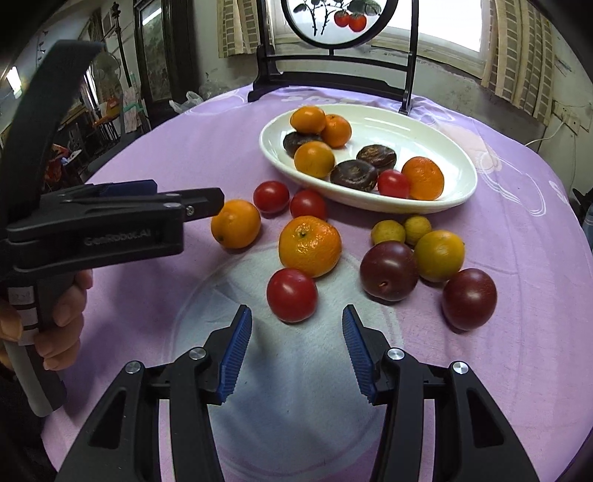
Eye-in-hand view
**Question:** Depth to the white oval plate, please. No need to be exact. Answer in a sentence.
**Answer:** From the viewpoint of this photo, the white oval plate is 11 inches away.

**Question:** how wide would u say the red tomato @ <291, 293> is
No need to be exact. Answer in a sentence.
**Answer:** The estimated width of the red tomato @ <291, 293> is 1 inch.

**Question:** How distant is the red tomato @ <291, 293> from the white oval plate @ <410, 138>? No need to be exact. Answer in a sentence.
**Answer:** Between the white oval plate @ <410, 138> and the red tomato @ <291, 293>, the distance is 11 inches.

